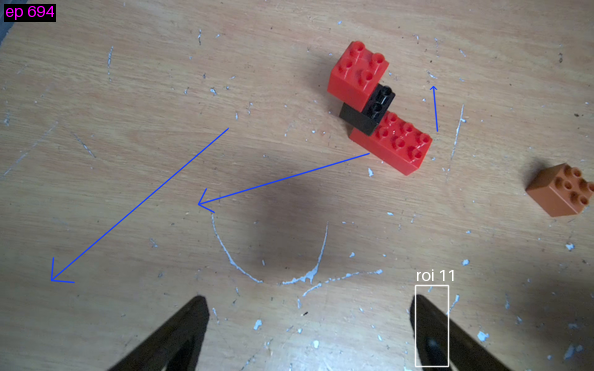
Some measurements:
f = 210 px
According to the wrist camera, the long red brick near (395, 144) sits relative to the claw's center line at 40 millimetres up.
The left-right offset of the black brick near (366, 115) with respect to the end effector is 48 millimetres to the right.
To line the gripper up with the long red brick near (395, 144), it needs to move 76 millimetres to the right.
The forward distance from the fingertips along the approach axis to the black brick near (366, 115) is 105 millimetres.
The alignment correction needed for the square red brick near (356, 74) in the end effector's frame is 37 millimetres to the right and 89 millimetres up.
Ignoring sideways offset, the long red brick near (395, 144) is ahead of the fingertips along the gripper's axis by 107 millimetres.
